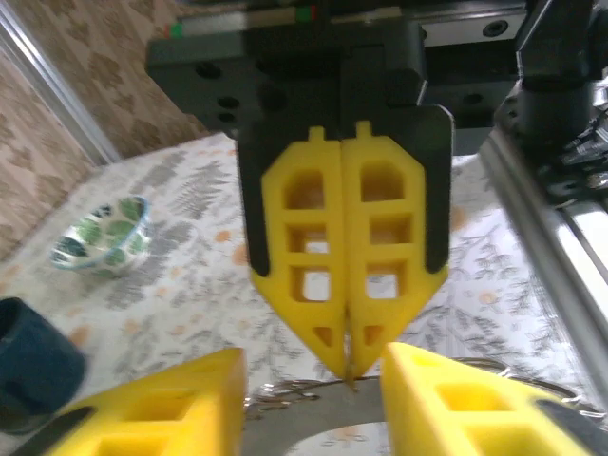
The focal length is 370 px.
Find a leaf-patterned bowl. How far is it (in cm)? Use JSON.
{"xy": [108, 235], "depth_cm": 48.2}
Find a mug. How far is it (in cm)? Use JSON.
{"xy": [43, 368], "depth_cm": 30.1}
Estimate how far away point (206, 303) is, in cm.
36.3
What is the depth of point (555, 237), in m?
0.292
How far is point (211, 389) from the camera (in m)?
0.070
